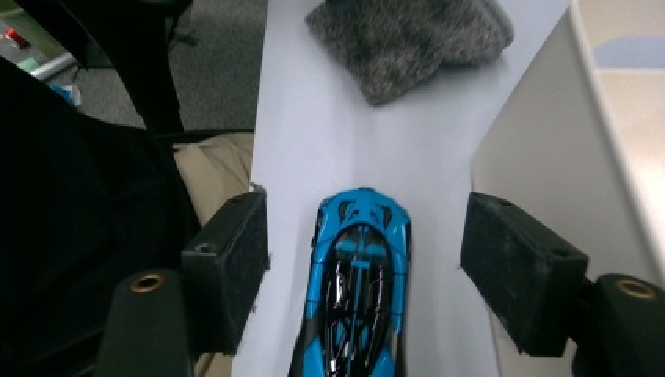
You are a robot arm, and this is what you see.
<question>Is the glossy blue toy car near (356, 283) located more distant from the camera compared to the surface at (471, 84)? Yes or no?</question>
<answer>No.</answer>
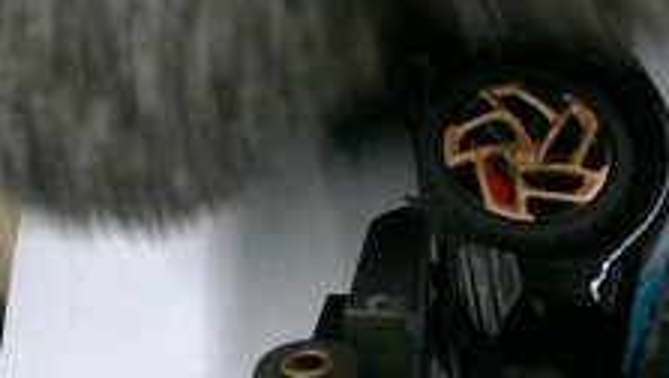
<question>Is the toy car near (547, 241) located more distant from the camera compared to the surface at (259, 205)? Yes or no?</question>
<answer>No.</answer>
